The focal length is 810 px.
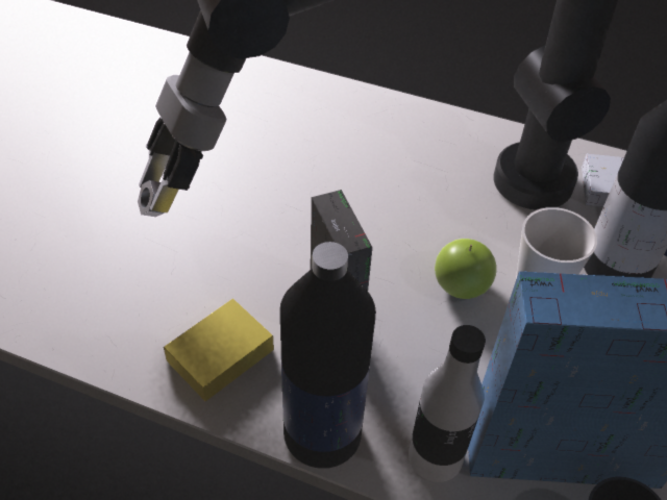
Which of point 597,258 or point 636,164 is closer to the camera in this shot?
point 636,164

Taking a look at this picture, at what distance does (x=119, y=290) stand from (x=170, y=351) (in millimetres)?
145

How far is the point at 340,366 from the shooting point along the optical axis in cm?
73.4

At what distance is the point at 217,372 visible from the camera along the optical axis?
0.93 m

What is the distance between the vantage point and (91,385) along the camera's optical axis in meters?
0.95

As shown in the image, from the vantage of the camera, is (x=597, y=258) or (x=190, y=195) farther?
(x=190, y=195)

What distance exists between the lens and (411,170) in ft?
3.93

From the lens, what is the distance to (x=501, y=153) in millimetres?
1176

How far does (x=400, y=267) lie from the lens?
1.08m

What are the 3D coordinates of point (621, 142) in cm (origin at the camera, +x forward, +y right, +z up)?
(253.6, 88.5, 33.2)

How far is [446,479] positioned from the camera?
0.88 metres

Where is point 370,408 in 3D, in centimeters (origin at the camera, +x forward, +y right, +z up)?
(93.9, 4.3, -18.3)

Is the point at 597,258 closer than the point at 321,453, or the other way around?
the point at 321,453

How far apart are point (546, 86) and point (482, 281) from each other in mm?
258

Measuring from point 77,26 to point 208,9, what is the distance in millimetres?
684

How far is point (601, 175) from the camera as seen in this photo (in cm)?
116.1

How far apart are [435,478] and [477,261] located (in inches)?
10.61

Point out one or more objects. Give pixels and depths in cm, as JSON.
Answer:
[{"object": "cup", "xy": [556, 242], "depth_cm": 103.4}, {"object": "box", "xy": [219, 349], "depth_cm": 94.7}, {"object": "bottle", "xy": [448, 408], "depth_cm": 77.4}]
